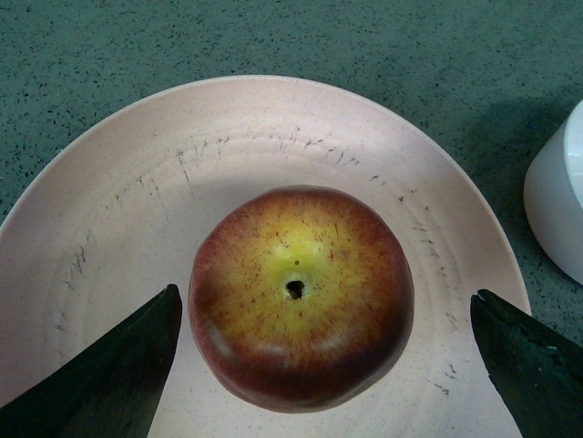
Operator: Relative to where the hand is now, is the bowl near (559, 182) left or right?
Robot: Confirmed: right.
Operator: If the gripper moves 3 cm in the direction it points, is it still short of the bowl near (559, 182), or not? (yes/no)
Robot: yes
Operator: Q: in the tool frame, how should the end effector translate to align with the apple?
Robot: 0.6 cm to the left and 0.2 cm up, roughly.
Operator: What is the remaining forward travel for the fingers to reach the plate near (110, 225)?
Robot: 7.0 cm ahead.
